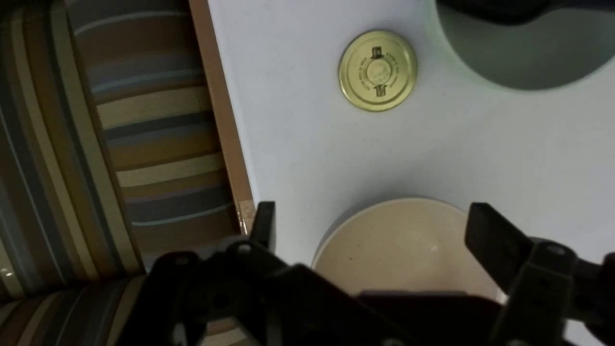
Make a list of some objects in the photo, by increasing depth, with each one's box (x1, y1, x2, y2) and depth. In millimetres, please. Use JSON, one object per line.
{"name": "gold jar lid", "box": [339, 31, 418, 111], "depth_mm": 297}
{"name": "beige bowl", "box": [312, 198, 498, 300], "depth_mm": 332}
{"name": "striped sofa", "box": [0, 0, 240, 345], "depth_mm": 383}

